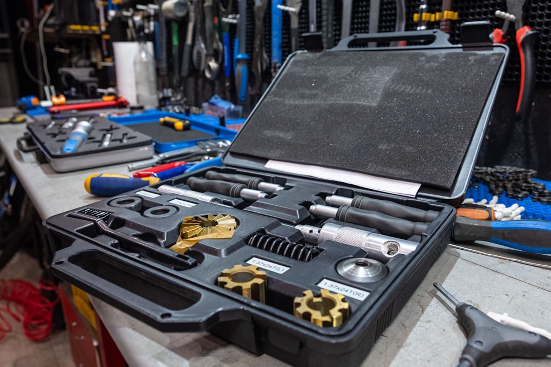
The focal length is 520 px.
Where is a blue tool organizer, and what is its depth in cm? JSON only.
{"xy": [194, 121], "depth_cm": 113.2}
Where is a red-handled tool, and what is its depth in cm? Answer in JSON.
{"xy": [90, 105], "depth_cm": 136.3}
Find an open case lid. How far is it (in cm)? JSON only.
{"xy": [379, 111], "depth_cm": 70.9}
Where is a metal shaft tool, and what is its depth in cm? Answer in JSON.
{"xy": [358, 240], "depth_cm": 53.5}
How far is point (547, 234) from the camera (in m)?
0.556
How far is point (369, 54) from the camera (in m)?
0.793
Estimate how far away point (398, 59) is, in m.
0.759
